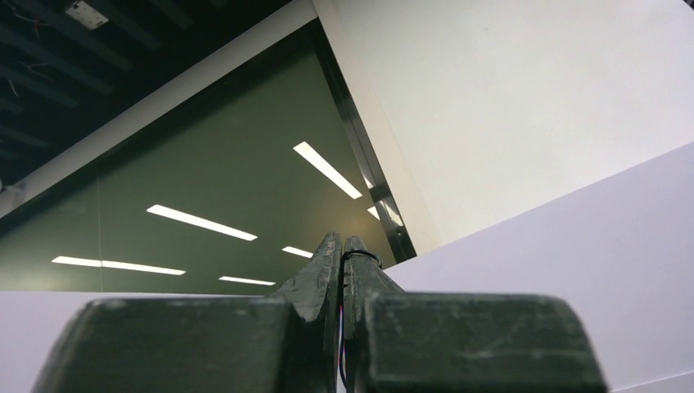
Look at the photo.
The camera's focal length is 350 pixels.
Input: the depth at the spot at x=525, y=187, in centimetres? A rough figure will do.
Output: 83 cm
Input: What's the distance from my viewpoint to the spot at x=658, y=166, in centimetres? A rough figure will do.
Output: 68 cm
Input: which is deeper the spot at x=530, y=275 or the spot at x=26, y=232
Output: the spot at x=26, y=232
